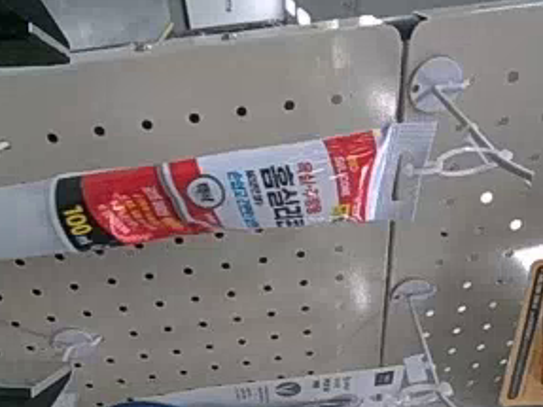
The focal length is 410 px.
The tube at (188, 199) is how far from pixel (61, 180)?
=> Approximately 51 mm.
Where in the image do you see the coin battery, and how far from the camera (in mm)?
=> The camera can't see the coin battery from here.
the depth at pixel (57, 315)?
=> It's 318 mm away.
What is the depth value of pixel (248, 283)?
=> Maybe 321 mm.
